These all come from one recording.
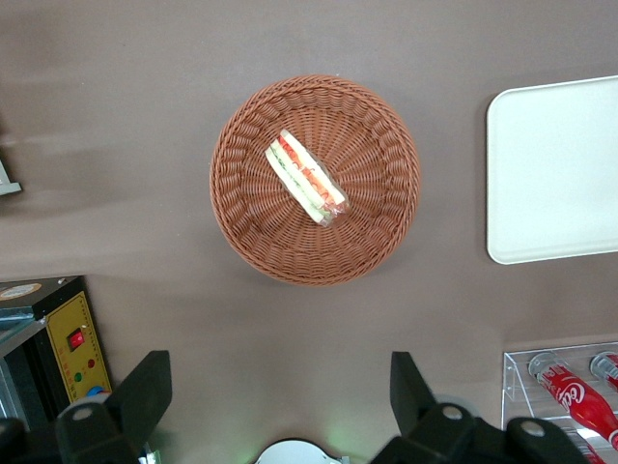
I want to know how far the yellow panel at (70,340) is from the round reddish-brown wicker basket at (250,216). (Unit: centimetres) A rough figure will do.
33
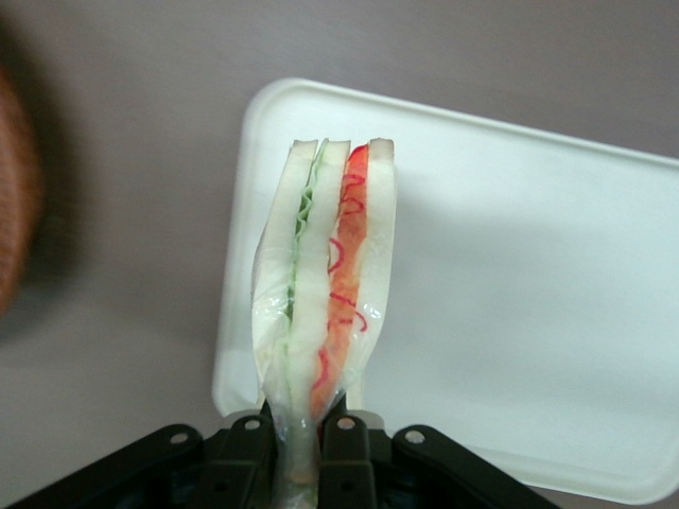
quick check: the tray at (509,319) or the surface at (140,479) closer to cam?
surface at (140,479)
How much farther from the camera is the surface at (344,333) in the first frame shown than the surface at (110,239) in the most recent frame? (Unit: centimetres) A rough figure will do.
34
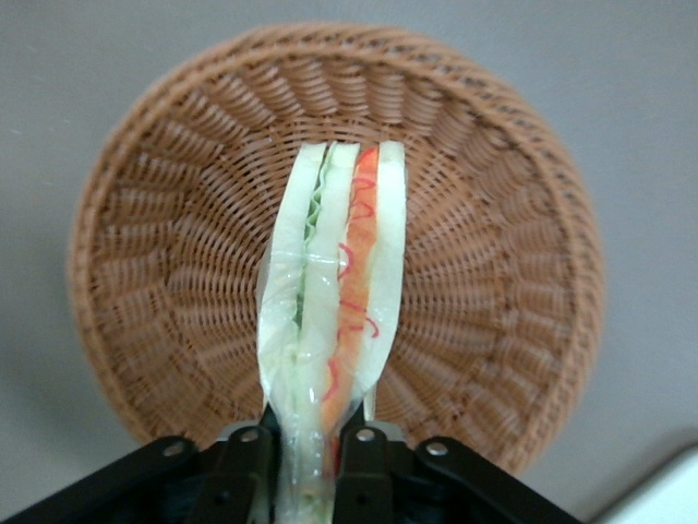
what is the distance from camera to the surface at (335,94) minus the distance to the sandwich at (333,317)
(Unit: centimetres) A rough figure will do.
9
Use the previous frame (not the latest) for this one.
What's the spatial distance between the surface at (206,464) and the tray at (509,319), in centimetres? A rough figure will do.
26
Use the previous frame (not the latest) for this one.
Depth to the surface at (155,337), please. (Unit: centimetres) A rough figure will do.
32
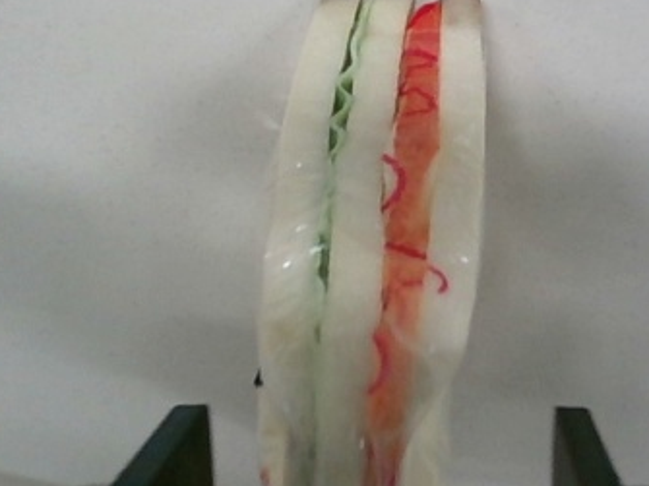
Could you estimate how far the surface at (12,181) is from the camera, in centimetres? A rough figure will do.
25
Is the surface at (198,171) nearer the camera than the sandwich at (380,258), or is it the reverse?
sandwich at (380,258)
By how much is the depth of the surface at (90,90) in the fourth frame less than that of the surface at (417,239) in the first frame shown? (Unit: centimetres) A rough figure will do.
36
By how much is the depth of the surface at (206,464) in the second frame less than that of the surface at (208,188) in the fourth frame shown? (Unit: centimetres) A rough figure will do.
15
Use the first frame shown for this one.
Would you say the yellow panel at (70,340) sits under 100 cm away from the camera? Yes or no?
Yes.
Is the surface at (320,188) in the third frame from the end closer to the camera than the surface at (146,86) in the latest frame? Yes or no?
Yes.
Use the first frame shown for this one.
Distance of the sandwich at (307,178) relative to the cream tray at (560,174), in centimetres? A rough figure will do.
40
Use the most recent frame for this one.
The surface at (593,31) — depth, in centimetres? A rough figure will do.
21
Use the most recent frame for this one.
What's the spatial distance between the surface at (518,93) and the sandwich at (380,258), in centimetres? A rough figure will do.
8
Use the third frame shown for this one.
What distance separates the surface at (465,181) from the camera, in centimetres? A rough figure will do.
25
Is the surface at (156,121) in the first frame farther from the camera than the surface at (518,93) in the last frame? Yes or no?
Yes.
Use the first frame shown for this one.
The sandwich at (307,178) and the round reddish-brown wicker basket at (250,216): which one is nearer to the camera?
sandwich
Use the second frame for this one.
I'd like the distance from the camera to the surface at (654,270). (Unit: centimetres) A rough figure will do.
29
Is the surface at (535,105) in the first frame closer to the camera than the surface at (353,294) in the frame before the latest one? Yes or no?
No.
